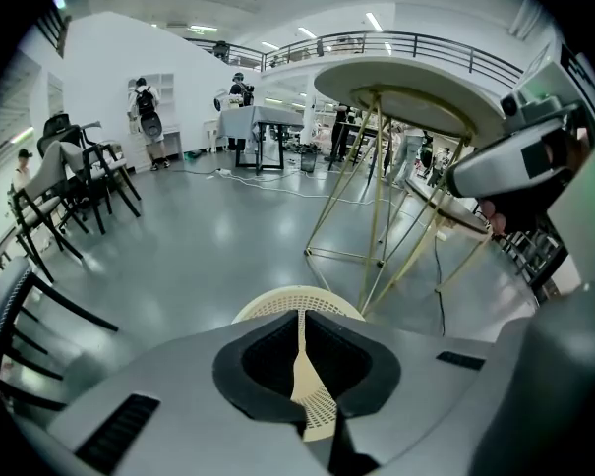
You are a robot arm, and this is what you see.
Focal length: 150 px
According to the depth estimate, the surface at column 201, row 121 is 280 cm from the camera.
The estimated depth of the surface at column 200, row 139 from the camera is 305 cm.
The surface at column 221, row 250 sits 79 cm from the camera.
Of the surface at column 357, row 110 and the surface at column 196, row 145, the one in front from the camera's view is the surface at column 357, row 110.
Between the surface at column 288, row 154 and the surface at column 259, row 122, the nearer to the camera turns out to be the surface at column 259, row 122.
